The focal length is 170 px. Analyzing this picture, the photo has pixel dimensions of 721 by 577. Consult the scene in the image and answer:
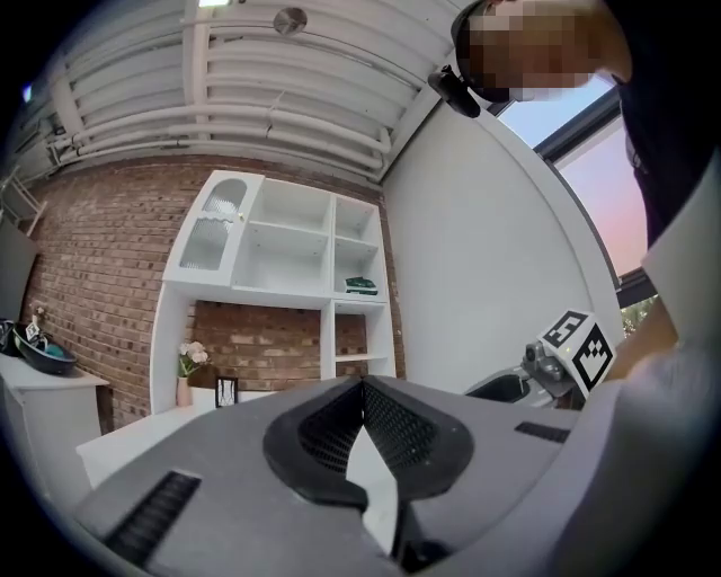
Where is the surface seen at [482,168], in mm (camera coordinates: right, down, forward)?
(660, -661, 712)

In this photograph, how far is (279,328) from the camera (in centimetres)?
88.6

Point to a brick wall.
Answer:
[103, 247]

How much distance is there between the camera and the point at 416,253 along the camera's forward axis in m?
1.184

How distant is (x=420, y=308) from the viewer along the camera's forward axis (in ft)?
3.583

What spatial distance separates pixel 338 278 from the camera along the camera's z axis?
1.053 metres

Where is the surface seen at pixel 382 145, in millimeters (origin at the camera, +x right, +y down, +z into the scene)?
(160, -1188, 1178)

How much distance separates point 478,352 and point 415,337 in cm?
45.1

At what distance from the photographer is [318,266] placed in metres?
1.028

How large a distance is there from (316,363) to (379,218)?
3.207 ft

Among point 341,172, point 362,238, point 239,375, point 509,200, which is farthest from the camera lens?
point 341,172

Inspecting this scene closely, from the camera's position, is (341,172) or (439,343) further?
(341,172)

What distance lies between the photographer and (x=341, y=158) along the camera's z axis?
51.66 inches

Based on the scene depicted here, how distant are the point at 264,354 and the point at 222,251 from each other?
1.829 feet

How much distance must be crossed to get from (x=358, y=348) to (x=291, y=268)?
2.115 ft

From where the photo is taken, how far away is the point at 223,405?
549 mm

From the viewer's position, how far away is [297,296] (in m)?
0.705

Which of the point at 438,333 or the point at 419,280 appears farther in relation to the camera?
the point at 419,280
